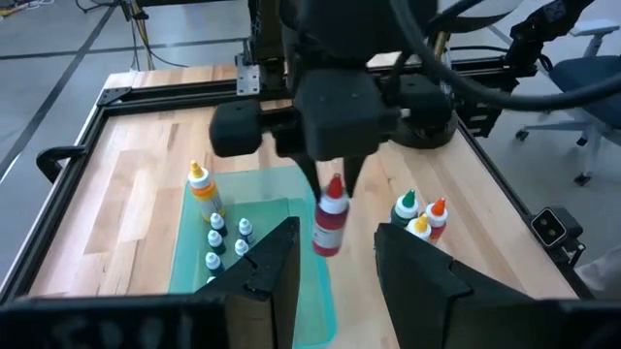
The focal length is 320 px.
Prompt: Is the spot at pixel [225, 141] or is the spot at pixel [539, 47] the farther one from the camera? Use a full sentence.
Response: Comparing how far the spot at pixel [225, 141] and the spot at pixel [539, 47] are from the camera, the farther is the spot at pixel [539, 47].

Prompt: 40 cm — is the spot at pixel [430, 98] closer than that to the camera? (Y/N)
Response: Y

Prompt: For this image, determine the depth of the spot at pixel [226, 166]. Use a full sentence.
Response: The distance between the lens and the spot at pixel [226, 166] is 57 cm.

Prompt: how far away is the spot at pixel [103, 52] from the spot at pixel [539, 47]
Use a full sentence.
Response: As the crow flies, the spot at pixel [539, 47] to the spot at pixel [103, 52] is 311 cm.

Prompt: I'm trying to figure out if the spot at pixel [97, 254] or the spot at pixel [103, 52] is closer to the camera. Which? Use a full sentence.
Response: Of the spot at pixel [97, 254] and the spot at pixel [103, 52], the lower depth value goes to the spot at pixel [97, 254].

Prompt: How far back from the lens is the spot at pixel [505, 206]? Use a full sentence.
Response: In camera coordinates, the spot at pixel [505, 206] has a depth of 51 cm.

